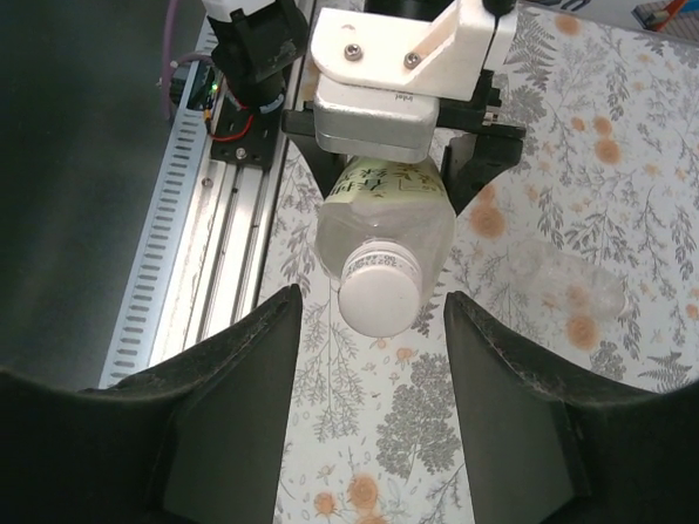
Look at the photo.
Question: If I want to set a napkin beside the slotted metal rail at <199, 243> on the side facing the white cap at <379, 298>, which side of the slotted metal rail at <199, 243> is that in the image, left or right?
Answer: Right

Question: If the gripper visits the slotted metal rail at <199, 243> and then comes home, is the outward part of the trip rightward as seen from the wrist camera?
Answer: No

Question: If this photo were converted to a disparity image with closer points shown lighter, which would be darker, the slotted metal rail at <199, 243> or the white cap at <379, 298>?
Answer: The slotted metal rail

